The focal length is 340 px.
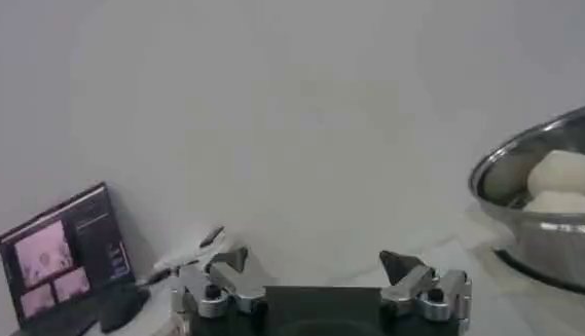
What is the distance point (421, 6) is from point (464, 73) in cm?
15.1

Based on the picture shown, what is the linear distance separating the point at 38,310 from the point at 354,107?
0.926 meters

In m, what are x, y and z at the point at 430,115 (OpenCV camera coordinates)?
(0.277, -0.105, 0.675)

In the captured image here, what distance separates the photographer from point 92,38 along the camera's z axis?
778mm

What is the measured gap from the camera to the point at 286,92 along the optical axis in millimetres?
720

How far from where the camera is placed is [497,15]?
0.610m

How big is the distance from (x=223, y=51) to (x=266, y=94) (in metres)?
0.129

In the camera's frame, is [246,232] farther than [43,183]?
No

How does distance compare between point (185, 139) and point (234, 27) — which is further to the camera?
point (185, 139)

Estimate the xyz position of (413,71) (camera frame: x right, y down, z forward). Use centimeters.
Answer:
(23.9, -19.0, 66.3)

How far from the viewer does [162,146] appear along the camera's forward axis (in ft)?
2.613

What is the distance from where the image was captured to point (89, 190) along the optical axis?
0.833 metres

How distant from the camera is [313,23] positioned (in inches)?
26.85

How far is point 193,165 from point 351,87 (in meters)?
0.396

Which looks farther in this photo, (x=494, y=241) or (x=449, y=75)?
(x=449, y=75)

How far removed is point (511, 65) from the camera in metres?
0.629

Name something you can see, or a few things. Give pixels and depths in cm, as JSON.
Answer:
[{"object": "pot", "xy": [573, 251], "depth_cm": 25.6}]

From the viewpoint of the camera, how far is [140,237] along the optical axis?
0.854 metres
